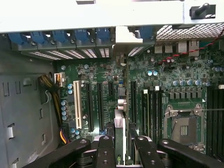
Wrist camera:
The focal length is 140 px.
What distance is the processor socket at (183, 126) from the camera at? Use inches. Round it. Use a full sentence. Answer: The estimated depth of the processor socket at (183, 126) from the camera is 10 in.
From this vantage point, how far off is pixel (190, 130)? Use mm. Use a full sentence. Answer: Pixel (190, 130) appears at a camera distance of 259 mm.
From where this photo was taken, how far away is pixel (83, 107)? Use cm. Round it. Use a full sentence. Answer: The depth of pixel (83, 107) is 26 cm.
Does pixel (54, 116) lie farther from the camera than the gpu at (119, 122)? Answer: yes
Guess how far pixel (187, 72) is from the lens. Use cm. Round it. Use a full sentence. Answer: Along the camera's viewing axis, pixel (187, 72) is 25 cm out.
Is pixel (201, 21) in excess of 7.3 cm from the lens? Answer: yes
